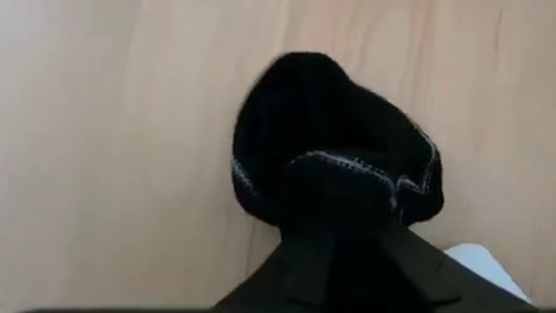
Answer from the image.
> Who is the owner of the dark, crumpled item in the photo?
The photo does not show who owns it, so I cannot tell.
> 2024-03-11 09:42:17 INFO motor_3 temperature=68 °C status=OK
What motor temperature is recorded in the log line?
The recorded motor temperature is 68 °C.
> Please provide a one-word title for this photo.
Bundle
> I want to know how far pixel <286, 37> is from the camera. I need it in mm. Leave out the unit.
130
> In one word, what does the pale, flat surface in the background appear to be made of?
Wood
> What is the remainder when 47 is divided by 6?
The remainder is 5.
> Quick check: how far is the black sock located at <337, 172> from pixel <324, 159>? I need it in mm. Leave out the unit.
4
